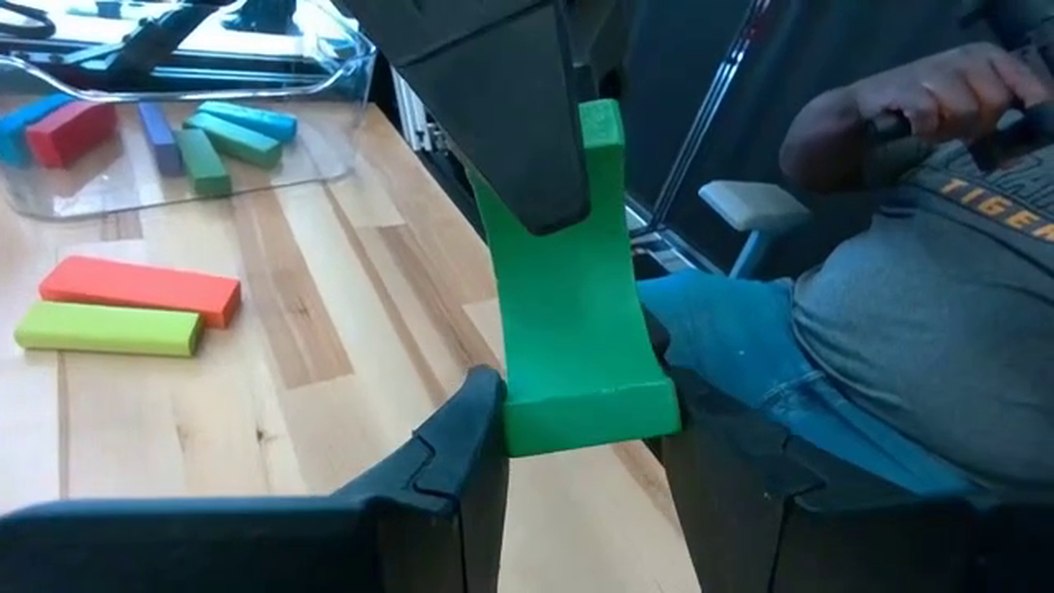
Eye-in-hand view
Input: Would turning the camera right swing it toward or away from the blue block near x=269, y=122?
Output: away from
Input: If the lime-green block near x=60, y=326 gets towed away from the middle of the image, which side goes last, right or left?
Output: right
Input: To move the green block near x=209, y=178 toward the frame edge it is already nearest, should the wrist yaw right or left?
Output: right
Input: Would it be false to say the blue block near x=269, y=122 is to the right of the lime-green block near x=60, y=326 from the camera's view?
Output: no
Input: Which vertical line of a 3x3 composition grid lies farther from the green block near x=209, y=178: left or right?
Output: right
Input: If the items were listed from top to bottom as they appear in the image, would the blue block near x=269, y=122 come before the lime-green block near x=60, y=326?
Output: yes
